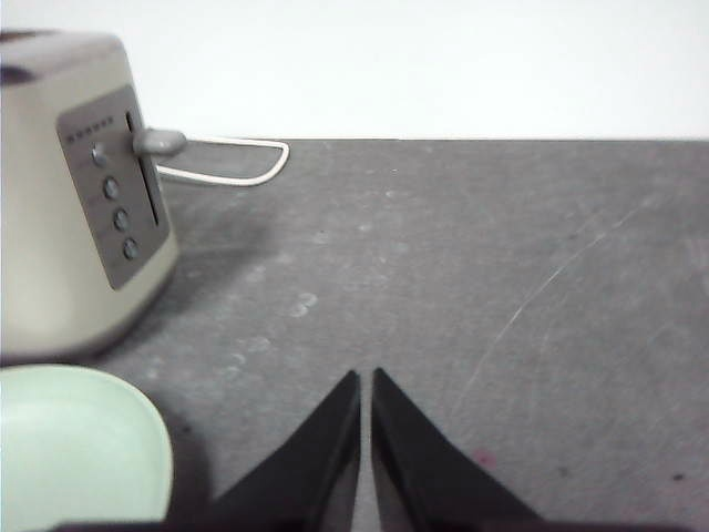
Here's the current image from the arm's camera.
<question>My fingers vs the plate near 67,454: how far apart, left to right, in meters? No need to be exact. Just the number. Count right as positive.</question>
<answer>-0.15</answer>
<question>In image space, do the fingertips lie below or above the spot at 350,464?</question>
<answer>Above.</answer>
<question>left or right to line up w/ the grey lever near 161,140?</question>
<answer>left</answer>
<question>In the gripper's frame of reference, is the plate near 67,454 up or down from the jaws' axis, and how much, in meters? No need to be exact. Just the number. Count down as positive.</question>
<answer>0.11</answer>
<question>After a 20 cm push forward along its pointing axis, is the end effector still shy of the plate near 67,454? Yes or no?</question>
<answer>No.</answer>
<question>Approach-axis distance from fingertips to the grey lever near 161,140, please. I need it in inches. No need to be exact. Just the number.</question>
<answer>9</answer>
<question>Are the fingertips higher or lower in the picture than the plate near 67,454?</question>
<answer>Higher.</answer>
